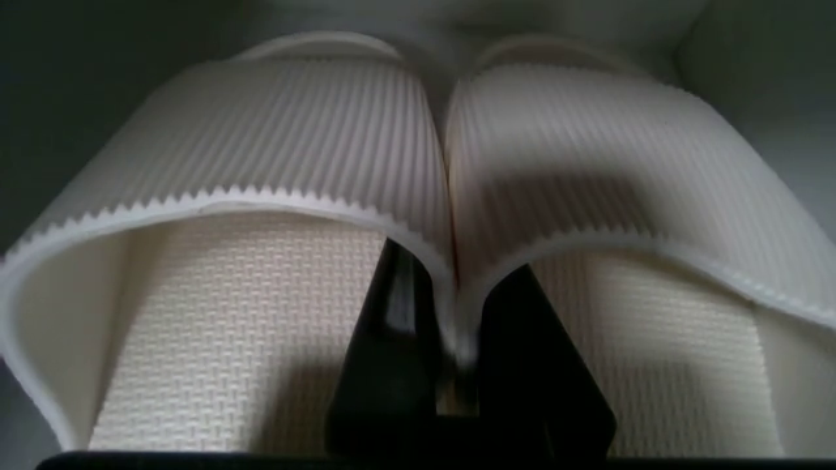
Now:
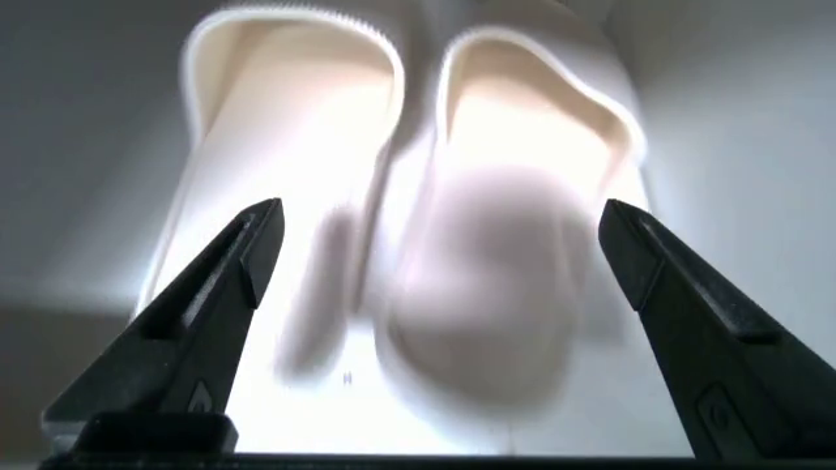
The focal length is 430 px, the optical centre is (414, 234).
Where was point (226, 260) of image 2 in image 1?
on the gripper
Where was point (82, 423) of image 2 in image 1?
on the gripper
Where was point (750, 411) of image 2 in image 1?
on the gripper
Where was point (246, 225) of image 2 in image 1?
on the gripper
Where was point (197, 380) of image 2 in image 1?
on the gripper
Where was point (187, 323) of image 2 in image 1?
on the gripper
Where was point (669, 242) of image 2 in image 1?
on the gripper
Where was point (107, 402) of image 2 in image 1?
on the gripper
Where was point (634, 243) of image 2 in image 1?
on the gripper
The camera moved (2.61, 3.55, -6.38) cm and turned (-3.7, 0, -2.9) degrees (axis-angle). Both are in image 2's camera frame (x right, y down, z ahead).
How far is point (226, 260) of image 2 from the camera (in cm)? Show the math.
In image 1: it moves with the camera, so can't triangulate
Depth ≈ 9.0 cm
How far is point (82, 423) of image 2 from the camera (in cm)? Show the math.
In image 1: it moves with the camera, so can't triangulate
Depth ≈ 5.9 cm
